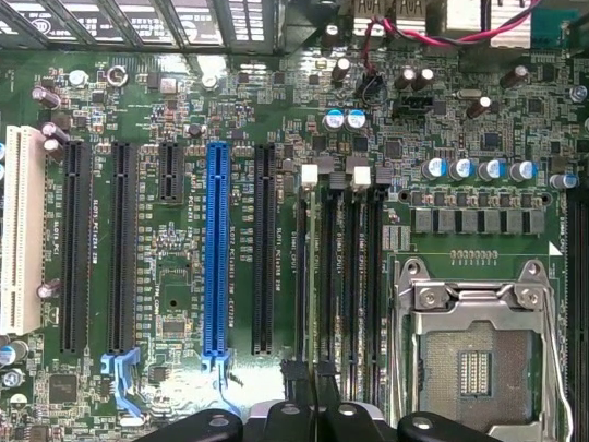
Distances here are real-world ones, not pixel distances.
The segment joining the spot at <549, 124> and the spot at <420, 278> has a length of 9.4 cm.
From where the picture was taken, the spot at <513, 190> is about 19.7 cm away.
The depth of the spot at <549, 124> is 19.9 cm.
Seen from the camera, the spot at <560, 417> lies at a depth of 19.4 cm.
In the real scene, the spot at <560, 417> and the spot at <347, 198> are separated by 13.7 cm, point to point.
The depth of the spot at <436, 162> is 18.9 cm.
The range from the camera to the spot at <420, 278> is 19.3 cm.
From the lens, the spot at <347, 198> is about 19.0 cm away.
